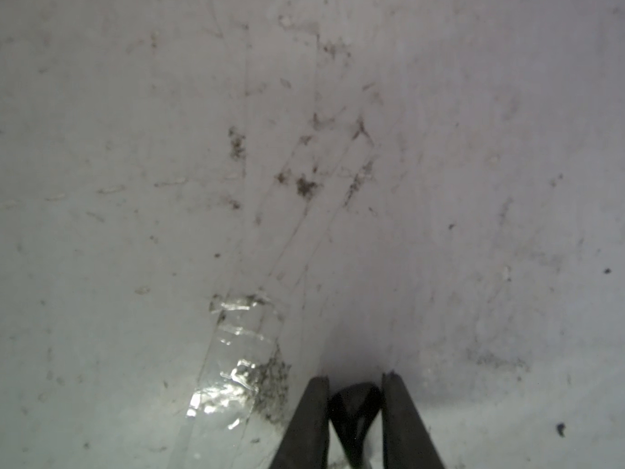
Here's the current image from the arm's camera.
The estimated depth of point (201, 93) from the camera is 85mm.
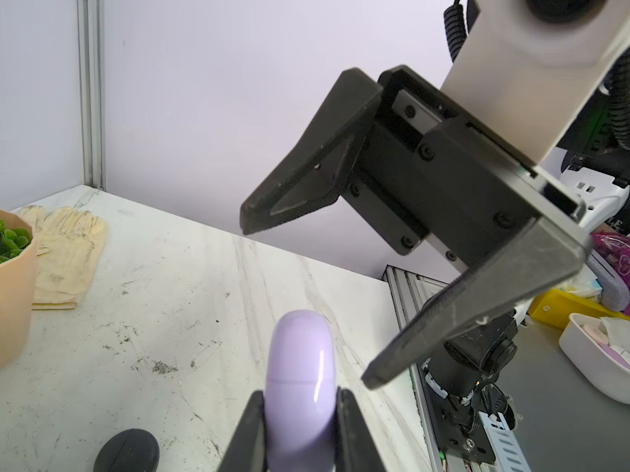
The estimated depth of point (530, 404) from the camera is 490mm.
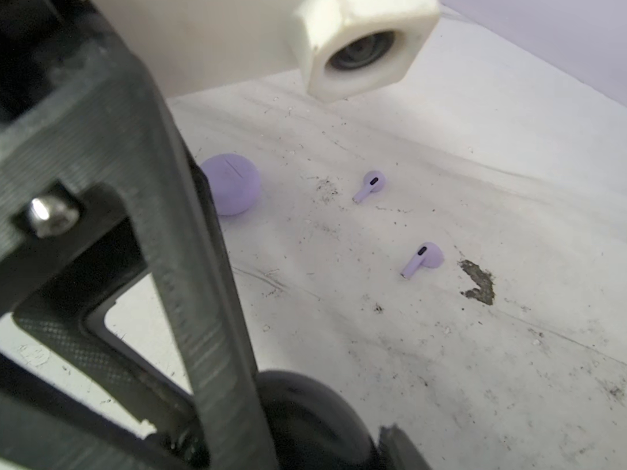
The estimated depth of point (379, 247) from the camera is 282mm.
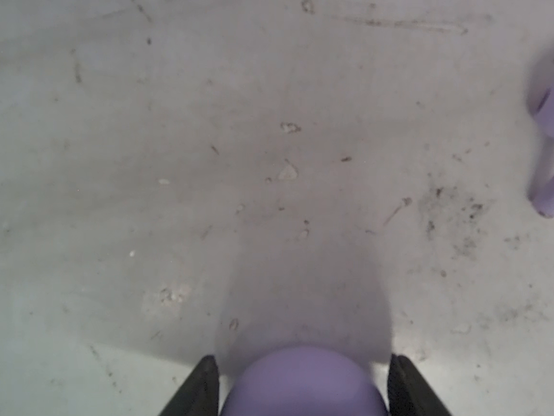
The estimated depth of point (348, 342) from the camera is 100mm.
